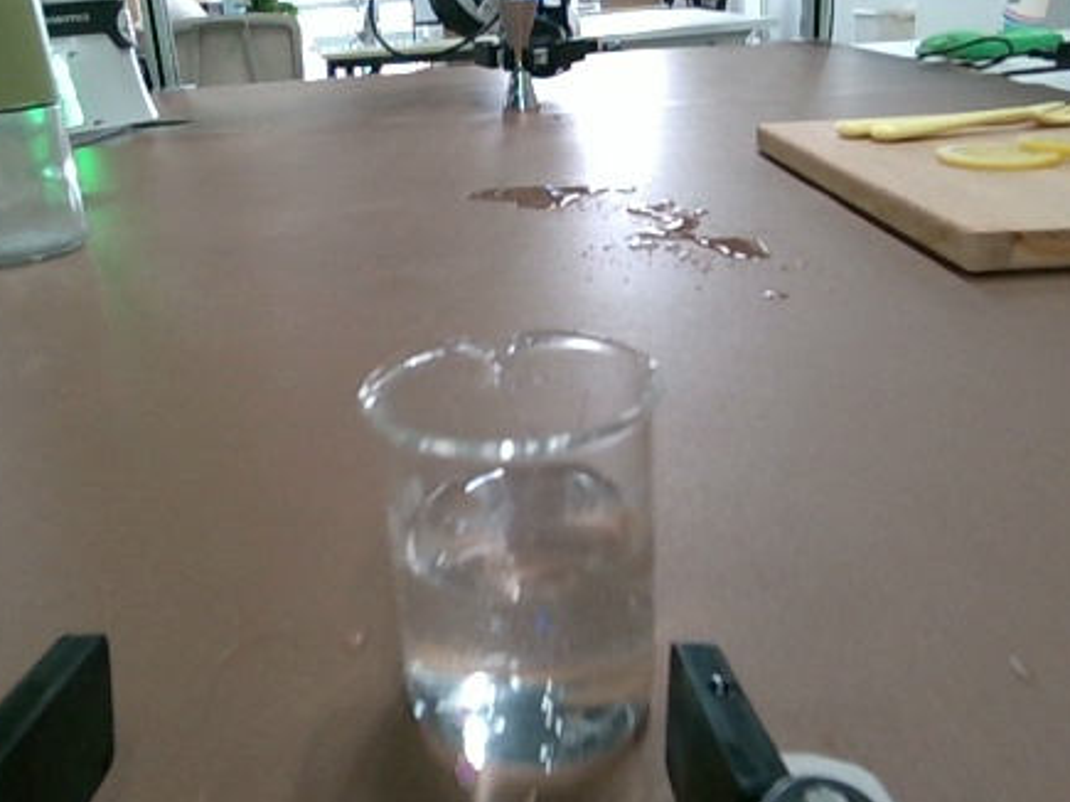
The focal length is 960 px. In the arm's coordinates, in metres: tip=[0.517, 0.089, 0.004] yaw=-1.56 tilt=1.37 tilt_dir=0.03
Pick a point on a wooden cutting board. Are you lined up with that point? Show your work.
Wooden cutting board: at (1058, 217)
Going straight down, the gripper lands at: (405, 711)
Error right in the image ≈ 0.258 m
Error up in the image ≈ 0.235 m
Image right, in the arm's axes = (cos(yaw), sin(yaw)) = (cos(-1.56), sin(-1.56)) = (0.011, -1.000)
Image up, in the arm's axes = (-sin(yaw), cos(yaw)) = (1.000, 0.011)
Move = error right × image right + error up × image up = 0.258 × (0.011, -1.000) + 0.235 × (1.000, 0.011) = (0.238, -0.255) m
Goal = tip + move = (0.517, 0.089) + (0.238, -0.255) = (0.755, -0.166) m
Length of the move = √(0.238² + (-0.255)²) = 0.349 m
Lined up (within 0.02 m)? 0.349 ≥ 0.02, so no
